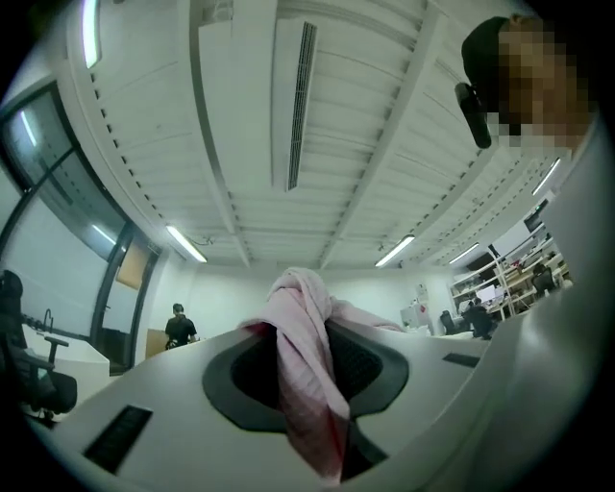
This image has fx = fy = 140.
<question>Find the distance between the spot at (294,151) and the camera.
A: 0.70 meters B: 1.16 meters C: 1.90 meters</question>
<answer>B</answer>
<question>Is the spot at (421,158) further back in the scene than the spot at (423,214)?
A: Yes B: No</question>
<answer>B</answer>
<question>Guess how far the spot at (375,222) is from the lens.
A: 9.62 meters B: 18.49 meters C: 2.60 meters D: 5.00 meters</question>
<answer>C</answer>
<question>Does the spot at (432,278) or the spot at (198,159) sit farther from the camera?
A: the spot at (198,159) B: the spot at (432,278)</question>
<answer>B</answer>
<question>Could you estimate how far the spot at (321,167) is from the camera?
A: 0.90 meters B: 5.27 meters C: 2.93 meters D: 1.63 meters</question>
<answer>D</answer>
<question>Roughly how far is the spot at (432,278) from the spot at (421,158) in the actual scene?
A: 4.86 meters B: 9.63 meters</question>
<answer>A</answer>
